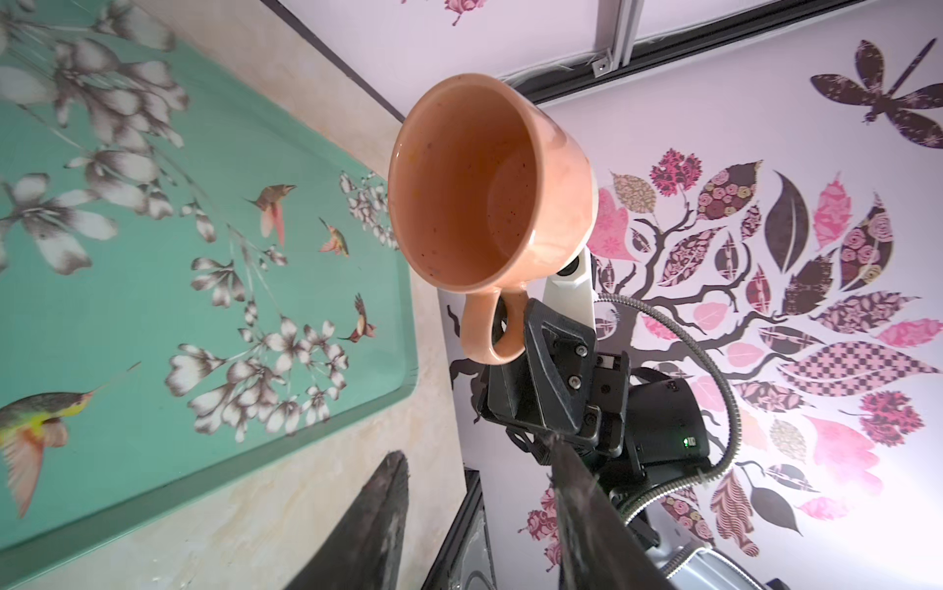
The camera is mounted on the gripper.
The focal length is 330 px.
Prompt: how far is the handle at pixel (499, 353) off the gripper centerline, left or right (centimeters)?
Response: 1.2 cm to the right, approximately.

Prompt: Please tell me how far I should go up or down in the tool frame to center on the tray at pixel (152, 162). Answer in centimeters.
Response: Shift 5.4 cm up.

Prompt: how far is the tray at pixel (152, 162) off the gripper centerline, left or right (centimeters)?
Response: 22.7 cm to the left, approximately.

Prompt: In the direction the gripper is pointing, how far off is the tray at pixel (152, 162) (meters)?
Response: About 0.178 m along the axis.

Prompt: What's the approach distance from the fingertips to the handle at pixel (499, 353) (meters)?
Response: The handle at pixel (499, 353): 0.073 m.

